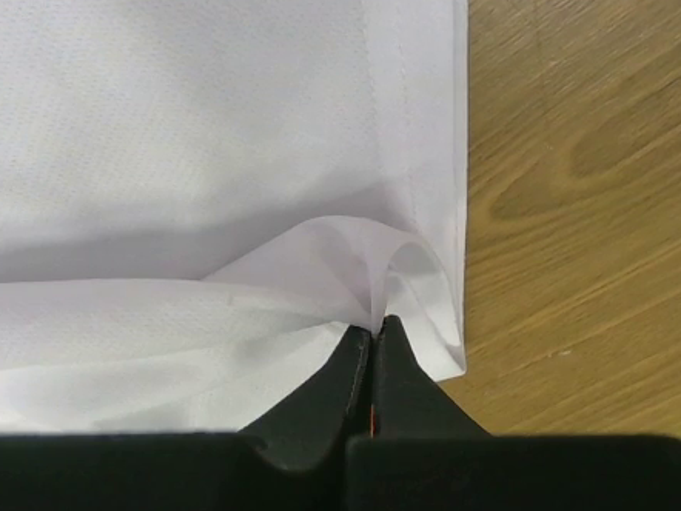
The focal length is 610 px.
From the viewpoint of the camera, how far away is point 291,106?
135 millimetres

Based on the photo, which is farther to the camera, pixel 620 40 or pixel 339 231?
pixel 339 231

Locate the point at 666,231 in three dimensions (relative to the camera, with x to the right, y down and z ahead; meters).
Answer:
(0.094, -0.007, 0.165)

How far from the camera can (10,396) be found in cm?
18.3

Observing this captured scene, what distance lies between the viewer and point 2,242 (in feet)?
0.51

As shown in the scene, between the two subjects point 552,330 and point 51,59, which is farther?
point 552,330

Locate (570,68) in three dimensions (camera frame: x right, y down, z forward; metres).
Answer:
(0.053, -0.043, 0.133)

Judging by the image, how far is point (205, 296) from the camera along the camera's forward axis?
0.15 m

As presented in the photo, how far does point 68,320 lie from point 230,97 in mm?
76

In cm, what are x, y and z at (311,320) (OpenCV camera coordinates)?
(-0.7, 1.7, 15.7)

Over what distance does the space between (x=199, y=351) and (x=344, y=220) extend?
0.06 m

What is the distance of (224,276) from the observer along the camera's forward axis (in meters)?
0.16

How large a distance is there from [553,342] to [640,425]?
0.07 meters

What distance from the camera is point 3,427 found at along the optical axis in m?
0.19

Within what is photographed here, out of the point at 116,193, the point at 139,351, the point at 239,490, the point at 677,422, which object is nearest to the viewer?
the point at 239,490

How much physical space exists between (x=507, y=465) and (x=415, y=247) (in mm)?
123

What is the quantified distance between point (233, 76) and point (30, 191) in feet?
0.18

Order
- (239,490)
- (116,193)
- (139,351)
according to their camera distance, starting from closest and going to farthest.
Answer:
(239,490) < (116,193) < (139,351)

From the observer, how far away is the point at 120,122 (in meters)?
0.14

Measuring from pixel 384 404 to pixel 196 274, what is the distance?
8.6 centimetres

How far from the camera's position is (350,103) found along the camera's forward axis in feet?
0.45

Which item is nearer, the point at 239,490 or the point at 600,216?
the point at 239,490

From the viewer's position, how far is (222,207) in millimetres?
151
